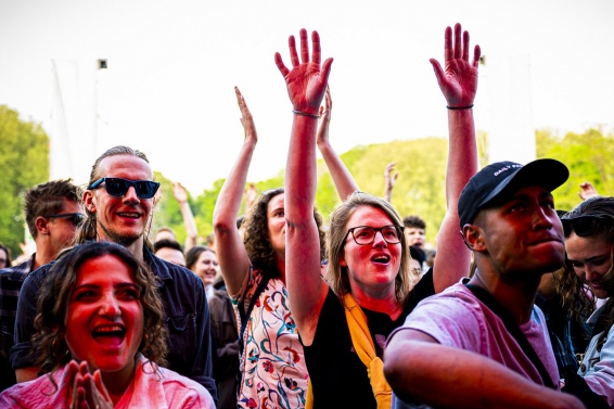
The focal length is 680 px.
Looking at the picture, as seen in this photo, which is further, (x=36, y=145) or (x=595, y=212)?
(x=36, y=145)

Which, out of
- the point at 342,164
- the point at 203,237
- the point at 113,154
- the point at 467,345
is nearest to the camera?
the point at 467,345

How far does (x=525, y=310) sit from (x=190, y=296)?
5.97 feet

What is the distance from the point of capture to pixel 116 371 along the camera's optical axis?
2548mm

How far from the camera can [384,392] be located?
2820mm

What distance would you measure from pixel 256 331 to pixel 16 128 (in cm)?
4354

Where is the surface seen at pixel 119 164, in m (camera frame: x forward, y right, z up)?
(3.61, -0.98, 0.21)

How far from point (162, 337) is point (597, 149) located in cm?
3630

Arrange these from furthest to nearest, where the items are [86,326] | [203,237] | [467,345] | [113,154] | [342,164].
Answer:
[203,237]
[342,164]
[113,154]
[86,326]
[467,345]

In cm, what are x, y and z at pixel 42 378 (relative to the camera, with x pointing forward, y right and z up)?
(256, -97, -64)

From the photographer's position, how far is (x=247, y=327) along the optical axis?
3984 millimetres

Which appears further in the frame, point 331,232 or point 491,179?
point 331,232

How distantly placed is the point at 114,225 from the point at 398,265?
56.6 inches

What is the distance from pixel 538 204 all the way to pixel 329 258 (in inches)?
57.3

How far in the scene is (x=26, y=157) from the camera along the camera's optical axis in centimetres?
4278

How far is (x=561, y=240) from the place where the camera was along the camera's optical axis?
224 centimetres

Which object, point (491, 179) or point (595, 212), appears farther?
point (595, 212)

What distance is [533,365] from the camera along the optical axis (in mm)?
2132

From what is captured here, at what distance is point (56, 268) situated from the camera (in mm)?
2709

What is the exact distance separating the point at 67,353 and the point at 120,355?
0.90 ft

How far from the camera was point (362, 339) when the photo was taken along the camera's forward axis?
3.04 metres

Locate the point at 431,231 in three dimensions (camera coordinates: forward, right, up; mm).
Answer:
(38498, 7042, -1537)

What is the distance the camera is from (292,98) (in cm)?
312
